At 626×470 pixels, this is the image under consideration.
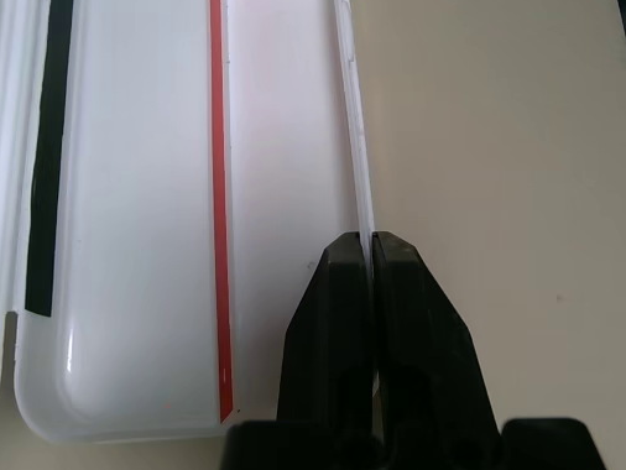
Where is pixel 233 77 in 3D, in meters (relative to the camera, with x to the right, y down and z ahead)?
(-0.023, -0.046, 0.143)

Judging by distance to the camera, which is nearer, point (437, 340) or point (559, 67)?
point (437, 340)

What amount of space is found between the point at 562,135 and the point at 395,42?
0.058m

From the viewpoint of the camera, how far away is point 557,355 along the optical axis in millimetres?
120

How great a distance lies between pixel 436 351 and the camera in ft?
0.250

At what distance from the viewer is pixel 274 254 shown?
12.7 cm

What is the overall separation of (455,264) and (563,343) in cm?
3.3

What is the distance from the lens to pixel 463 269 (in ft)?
0.423

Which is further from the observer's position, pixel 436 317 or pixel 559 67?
pixel 559 67

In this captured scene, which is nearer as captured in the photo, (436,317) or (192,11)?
(436,317)

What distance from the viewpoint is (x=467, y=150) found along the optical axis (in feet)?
0.456

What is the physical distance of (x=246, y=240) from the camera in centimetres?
12.9

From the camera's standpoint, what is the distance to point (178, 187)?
0.131 m

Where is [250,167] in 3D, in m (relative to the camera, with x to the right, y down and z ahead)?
(-0.017, -0.018, 0.135)

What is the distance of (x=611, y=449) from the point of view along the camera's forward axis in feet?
0.368

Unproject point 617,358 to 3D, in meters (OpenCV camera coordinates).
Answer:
(0.076, 0.031, 0.118)

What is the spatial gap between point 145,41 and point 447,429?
5.16 inches

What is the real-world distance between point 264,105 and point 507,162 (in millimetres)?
71

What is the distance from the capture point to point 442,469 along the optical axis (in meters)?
0.060

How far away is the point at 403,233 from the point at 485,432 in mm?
74

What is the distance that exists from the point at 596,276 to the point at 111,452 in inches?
5.11
